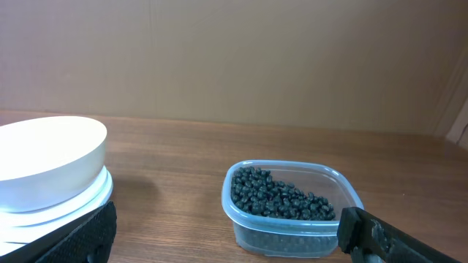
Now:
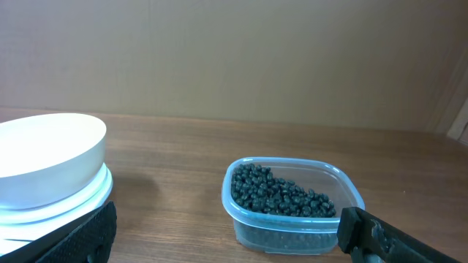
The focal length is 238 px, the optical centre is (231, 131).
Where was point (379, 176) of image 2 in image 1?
[378, 179]
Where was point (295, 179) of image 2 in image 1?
[294, 182]
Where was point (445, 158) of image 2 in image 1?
[444, 160]
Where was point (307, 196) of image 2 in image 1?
[307, 199]
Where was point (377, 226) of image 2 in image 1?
on the gripper
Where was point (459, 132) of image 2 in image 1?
[458, 135]
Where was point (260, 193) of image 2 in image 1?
[260, 196]
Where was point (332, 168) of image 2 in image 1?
[331, 171]
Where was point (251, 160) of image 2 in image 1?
[250, 163]
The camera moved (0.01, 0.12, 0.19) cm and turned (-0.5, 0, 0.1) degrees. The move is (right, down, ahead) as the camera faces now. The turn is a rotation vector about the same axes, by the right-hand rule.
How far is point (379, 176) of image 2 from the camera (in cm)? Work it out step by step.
Match in image 1: (378, 179)
Lens distortion: small
Without the rotation = (378, 179) rotated by (0.5, 0, -0.1) degrees = (378, 177)
Parallax in x = 378 - 379 = -1 px, too small to triangulate
Depth by eye ≈ 43.5 cm
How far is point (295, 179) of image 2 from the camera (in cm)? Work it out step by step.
Match in image 1: (294, 182)
Lens distortion: small
Without the rotation = (294, 182) rotated by (0.5, 0, -0.1) degrees = (294, 180)
Parallax in x = 294 - 295 = -1 px, too small to triangulate
Depth by eye ≈ 34.0 cm
